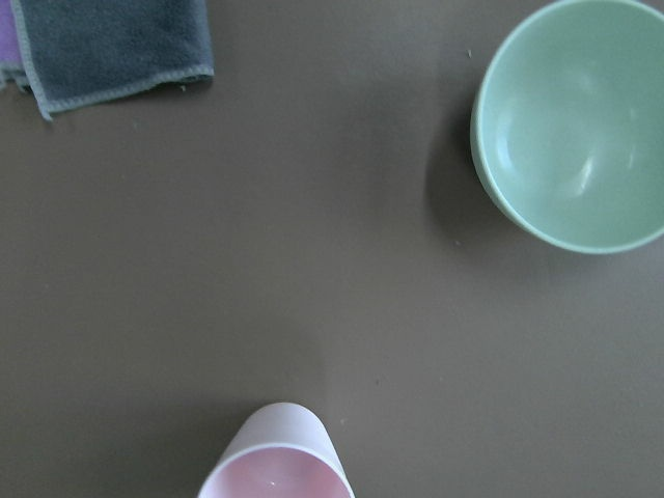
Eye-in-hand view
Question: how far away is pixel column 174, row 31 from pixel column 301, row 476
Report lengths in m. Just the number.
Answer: 0.284

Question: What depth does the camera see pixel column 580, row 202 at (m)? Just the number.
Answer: 0.296

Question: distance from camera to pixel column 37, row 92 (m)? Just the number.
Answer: 0.279

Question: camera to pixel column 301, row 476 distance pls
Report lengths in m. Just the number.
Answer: 0.308

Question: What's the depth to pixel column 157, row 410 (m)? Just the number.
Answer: 0.301

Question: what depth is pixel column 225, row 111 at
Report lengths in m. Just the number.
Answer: 0.296

